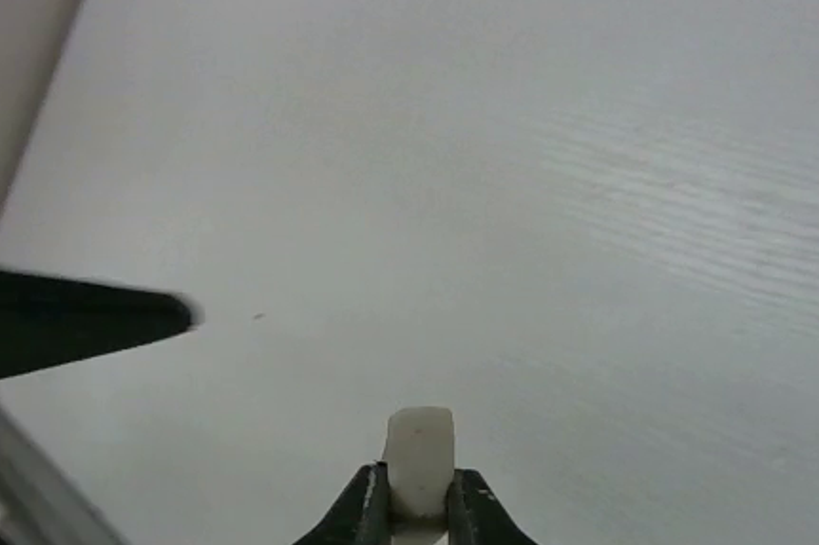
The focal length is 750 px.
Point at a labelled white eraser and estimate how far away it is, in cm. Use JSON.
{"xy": [419, 451], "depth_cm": 13.9}
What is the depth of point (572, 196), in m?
0.32
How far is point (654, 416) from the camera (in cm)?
28.5
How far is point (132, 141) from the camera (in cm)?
55.1
